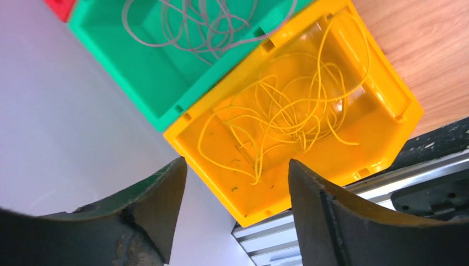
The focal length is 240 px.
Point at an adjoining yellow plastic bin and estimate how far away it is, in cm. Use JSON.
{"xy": [357, 138], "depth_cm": 21.2}
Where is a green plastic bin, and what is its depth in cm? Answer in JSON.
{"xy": [161, 75], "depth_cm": 24.8}
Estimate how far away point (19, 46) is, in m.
0.23
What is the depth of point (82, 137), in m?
0.24
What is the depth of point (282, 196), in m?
0.21
